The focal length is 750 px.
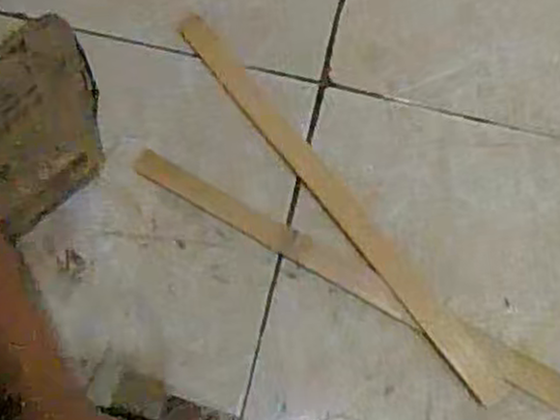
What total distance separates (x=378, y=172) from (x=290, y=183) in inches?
2.81

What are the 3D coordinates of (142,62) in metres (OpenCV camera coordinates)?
(-0.117, -0.125, 0.632)

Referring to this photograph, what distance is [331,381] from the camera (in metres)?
0.563

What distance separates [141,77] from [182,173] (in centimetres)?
9.4

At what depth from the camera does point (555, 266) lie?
588 millimetres

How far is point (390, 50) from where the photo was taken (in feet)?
2.104

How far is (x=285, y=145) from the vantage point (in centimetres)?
61.4

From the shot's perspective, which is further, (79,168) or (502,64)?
(502,64)

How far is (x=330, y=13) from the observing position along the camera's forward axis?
65.4cm

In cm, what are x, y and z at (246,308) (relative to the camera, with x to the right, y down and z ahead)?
(-2.6, 7.5, 57.0)

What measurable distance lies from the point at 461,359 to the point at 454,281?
0.192 ft

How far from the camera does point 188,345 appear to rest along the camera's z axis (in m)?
0.558

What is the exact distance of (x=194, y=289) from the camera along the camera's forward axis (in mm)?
574

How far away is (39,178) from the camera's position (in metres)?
0.544

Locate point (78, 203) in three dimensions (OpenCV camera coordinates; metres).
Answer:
(-0.158, -0.005, 0.581)

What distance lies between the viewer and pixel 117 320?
1.841 feet

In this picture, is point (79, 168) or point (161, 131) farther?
point (161, 131)

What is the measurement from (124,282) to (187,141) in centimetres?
12.6

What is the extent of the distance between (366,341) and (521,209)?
16.1cm

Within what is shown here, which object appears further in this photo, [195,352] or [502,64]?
[502,64]

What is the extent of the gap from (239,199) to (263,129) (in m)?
0.064
